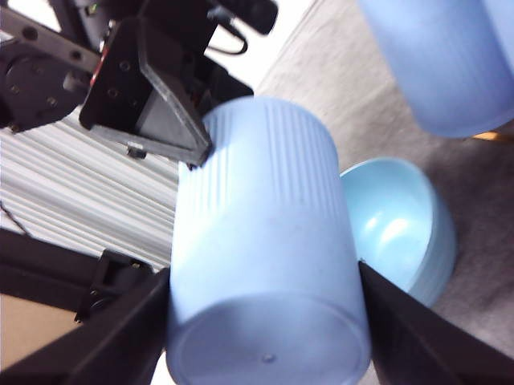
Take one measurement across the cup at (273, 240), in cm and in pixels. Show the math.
True size ≈ 5.4 cm
Opposite edges: (173, 240), (352, 240)
Size in the image = 352 − 173 = 179 px
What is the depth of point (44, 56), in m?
0.199
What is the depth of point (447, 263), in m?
0.208
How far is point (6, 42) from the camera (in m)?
0.196
